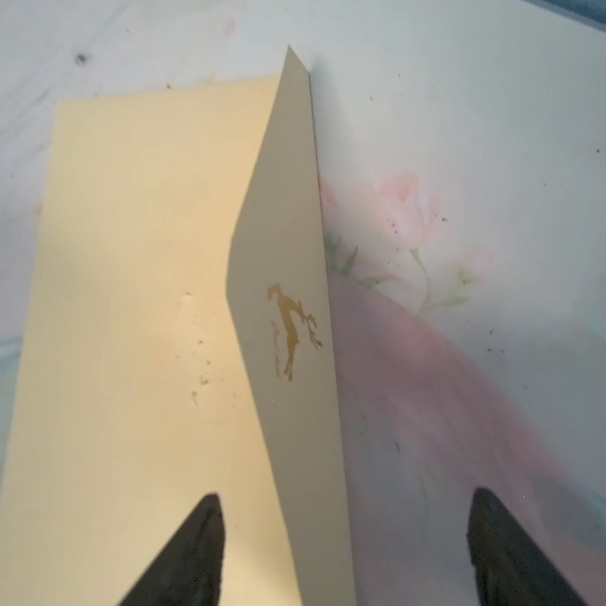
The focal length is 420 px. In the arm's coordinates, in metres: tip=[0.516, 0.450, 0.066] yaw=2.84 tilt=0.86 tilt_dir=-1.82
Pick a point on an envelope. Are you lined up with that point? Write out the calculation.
Envelope: pixel (133, 303)
Spot straight below the gripper: (344, 499)
Gap right in the picture: about -0.078 m
Gap up in the picture: about 0.061 m
Picture right, in the arm's axes = (cos(yaw), sin(yaw)) = (cos(2.84), sin(2.84)) = (-0.955, 0.297)
Picture up, in the arm's axes = (-sin(yaw), cos(yaw)) = (-0.297, -0.955)
Move = gap right * picture right + gap up * picture up = -0.078 * (-0.955, 0.297) + 0.061 * (-0.297, -0.955) = (0.056, -0.081) m
New position = tip + move = (0.516, 0.450) + (0.056, -0.081) = (0.572, 0.369) m
Length of the move = sqrt(0.056^2 + (-0.081)^2) = 0.098 m
Lined up (within 0.02 m)? 0.098 >= 0.02, so no
